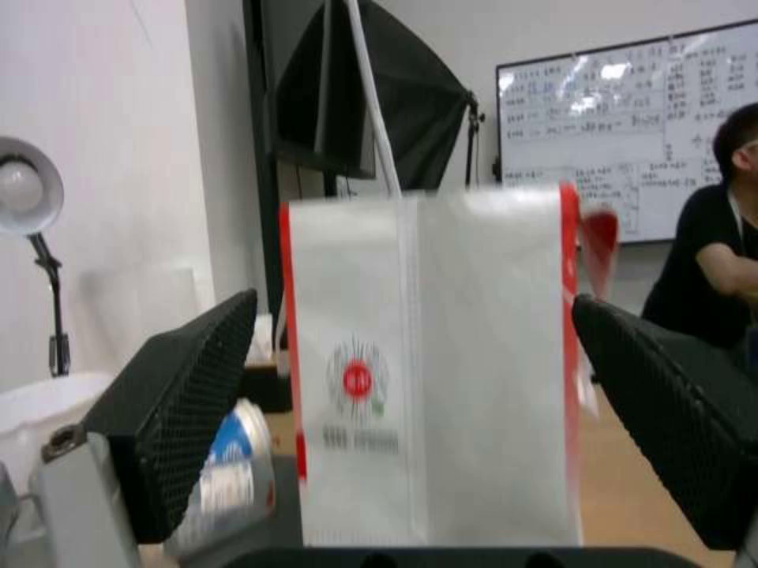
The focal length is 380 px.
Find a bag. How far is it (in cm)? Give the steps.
Position in the image: (426, 355)
Edges: (291, 368), (571, 365)
Size in pixels = sqrt((571 - 291)**2 + (368 - 365)**2) = 280 px
Actual size ~ 17.8 cm
Depth = focal length * actual size / size in pixels = 380 * 17.8 / 280 = 24.2 cm
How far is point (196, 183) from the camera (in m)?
0.816
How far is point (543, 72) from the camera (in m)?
2.235
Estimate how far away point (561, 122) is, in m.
2.232
